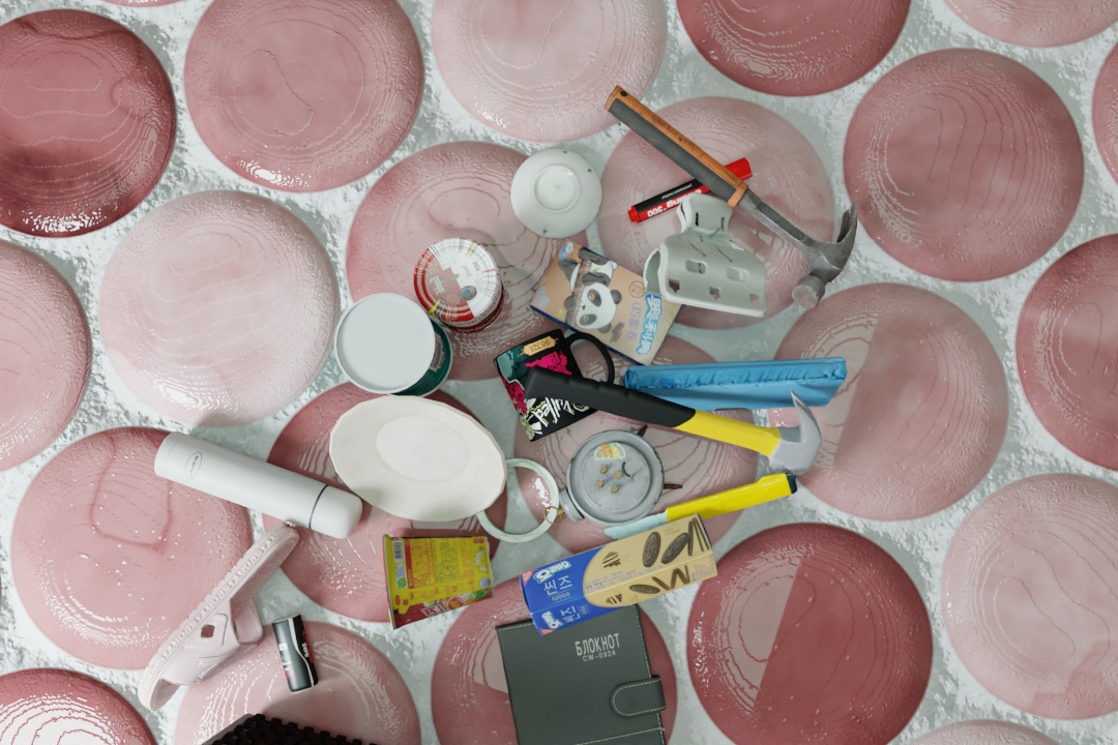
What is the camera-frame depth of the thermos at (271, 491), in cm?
104.1
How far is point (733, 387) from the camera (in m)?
0.997
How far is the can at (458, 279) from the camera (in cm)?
102.0
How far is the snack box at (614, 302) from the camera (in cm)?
105.9
